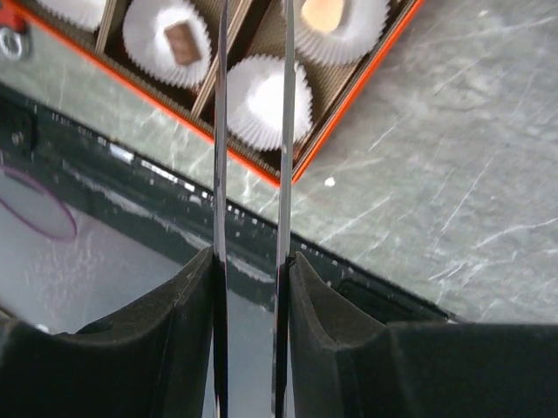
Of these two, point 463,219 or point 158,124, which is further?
point 158,124

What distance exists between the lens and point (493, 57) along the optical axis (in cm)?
29.2

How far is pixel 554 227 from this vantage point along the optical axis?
1.113ft

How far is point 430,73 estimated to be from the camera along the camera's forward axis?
0.309m

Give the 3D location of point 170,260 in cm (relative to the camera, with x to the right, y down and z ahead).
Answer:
(-14.2, 6.8, 49.0)

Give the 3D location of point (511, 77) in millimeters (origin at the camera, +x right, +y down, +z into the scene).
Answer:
(179, -101, 295)

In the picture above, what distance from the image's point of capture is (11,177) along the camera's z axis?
1.651 ft

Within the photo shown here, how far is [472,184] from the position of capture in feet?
1.119

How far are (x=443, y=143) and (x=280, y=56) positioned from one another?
159 mm

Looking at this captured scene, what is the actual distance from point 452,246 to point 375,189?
0.314 feet

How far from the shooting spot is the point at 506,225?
13.79 inches

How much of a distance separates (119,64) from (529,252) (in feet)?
1.355

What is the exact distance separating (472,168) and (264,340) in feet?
1.094

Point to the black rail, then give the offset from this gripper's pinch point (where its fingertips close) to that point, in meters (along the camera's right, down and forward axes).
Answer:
(153, 192), offset (-0.140, -0.037, 0.298)

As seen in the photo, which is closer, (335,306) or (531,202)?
(335,306)

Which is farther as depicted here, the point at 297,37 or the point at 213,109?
the point at 213,109

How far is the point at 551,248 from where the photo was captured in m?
0.348

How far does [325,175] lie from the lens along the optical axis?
377 mm
